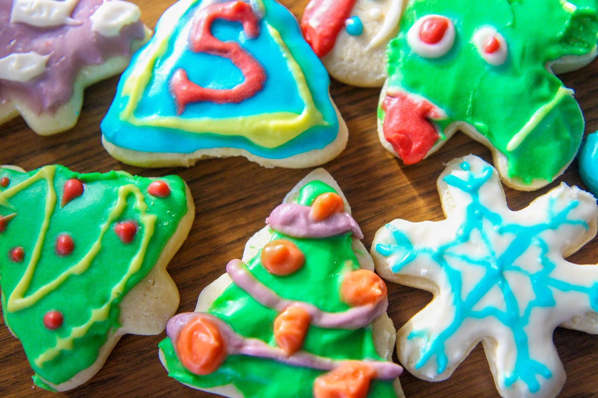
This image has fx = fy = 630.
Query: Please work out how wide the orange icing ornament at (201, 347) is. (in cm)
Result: 1.7 cm
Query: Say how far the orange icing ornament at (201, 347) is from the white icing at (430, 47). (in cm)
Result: 11.9 cm
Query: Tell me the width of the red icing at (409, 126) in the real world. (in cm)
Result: 1.9 cm
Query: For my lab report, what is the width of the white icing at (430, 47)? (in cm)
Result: 1.5 cm
